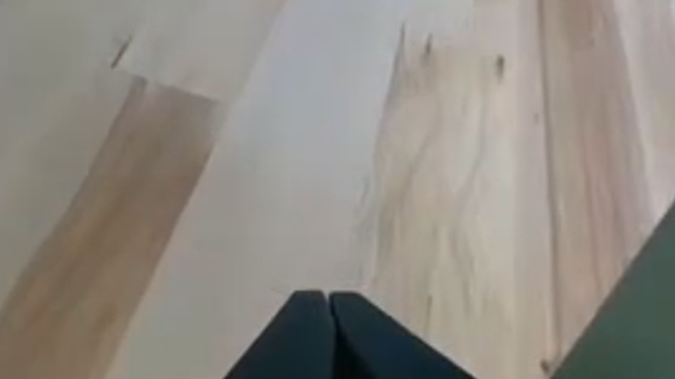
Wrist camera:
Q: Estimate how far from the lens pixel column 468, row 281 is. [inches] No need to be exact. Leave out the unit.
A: 9
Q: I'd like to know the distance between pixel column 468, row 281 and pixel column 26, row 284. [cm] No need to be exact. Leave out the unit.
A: 12
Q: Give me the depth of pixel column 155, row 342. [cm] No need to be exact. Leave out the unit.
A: 19
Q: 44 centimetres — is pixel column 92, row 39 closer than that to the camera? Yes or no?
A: yes
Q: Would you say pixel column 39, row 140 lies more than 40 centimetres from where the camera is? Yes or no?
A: no
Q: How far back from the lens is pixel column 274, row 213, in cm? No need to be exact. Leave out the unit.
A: 23
